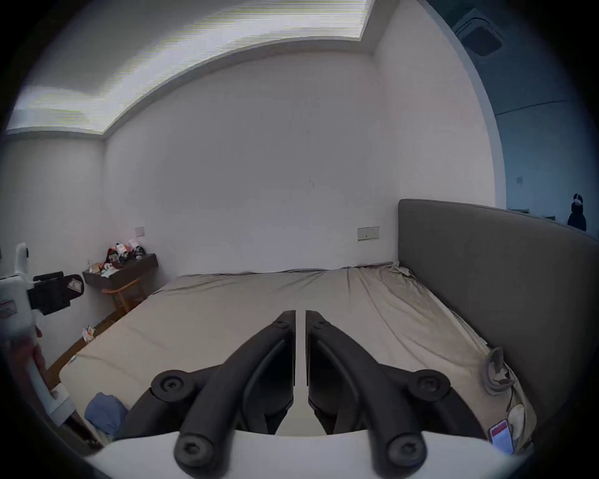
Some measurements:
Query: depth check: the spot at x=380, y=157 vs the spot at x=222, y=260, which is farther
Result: The spot at x=222, y=260.
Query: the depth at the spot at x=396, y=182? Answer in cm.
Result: 118 cm.
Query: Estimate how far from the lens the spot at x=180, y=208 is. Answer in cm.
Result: 131 cm.
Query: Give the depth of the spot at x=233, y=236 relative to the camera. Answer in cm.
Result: 134 cm.
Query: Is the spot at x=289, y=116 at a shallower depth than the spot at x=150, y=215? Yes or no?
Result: Yes.
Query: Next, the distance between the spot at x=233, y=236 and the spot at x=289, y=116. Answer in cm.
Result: 102 cm.
